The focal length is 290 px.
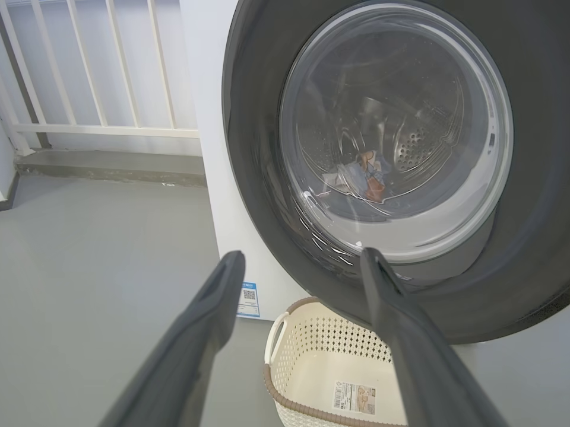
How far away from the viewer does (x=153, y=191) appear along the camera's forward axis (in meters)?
1.321

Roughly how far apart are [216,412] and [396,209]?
0.474m

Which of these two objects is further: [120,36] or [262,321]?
[120,36]

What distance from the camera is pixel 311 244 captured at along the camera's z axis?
0.485m

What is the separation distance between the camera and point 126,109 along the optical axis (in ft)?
4.101

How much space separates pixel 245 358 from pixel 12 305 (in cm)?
62.8

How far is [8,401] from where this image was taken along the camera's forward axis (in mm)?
540

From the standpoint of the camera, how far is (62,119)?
4.349 feet

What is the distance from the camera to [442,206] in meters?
0.450

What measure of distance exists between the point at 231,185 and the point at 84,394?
476mm

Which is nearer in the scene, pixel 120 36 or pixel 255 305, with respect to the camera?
pixel 255 305

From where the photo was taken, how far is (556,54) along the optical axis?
0.279m

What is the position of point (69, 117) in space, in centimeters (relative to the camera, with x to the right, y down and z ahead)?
(-94.3, -42.0, 129.7)

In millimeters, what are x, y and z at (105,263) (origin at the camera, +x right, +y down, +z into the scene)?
(-529, 149, 891)

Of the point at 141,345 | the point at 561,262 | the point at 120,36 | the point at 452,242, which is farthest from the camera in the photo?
the point at 120,36

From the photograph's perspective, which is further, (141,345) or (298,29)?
(141,345)

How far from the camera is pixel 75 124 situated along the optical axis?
4.315 ft

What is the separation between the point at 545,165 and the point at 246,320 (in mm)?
633

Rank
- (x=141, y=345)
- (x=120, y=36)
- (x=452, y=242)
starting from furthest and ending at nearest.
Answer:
1. (x=120, y=36)
2. (x=141, y=345)
3. (x=452, y=242)

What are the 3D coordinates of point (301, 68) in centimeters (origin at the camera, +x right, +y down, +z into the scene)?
(2.2, -20.3, 39.7)

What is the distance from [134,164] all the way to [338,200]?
113.8cm

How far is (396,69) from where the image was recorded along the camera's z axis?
0.386m

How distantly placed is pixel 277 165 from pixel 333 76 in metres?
0.155
